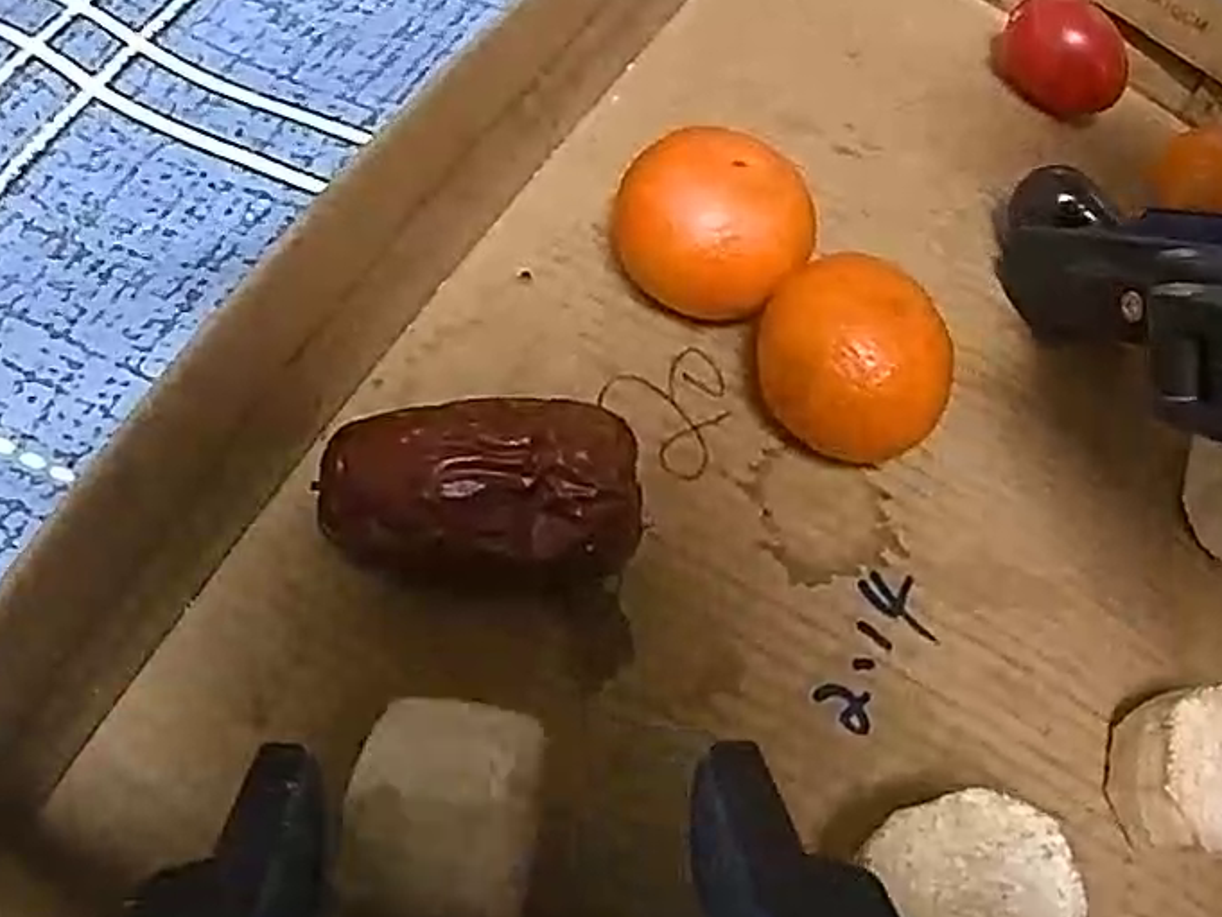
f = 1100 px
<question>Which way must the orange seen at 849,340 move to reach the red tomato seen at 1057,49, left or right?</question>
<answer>Right</answer>
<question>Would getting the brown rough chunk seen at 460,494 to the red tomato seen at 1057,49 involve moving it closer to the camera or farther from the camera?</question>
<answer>Farther</answer>
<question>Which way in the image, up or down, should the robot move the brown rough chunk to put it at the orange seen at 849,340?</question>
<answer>Up</answer>
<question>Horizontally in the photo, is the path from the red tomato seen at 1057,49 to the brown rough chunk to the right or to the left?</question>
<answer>Left</answer>
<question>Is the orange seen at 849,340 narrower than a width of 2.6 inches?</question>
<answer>Yes</answer>
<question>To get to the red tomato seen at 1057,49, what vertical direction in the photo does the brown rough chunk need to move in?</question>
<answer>Up</answer>
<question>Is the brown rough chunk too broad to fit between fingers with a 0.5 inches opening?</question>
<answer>Yes</answer>
